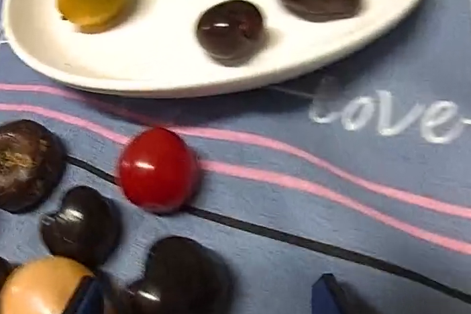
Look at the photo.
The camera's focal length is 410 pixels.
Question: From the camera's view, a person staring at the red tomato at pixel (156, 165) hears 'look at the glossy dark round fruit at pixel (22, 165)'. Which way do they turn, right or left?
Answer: Left.

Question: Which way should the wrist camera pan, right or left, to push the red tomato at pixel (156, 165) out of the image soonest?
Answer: Right.

